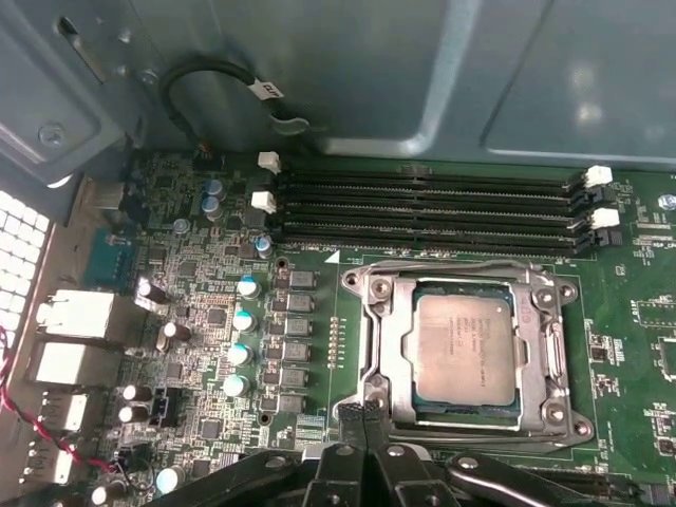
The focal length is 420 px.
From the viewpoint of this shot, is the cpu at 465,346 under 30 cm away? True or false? true
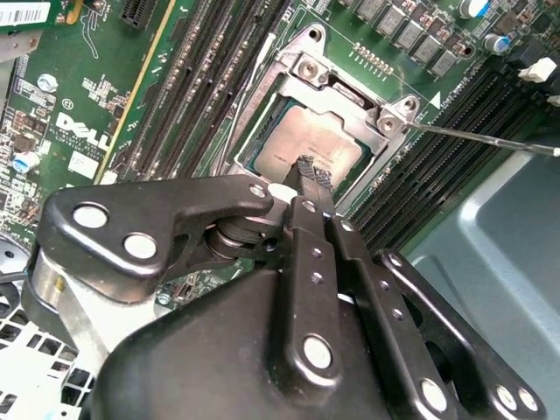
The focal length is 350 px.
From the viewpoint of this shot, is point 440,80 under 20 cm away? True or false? true
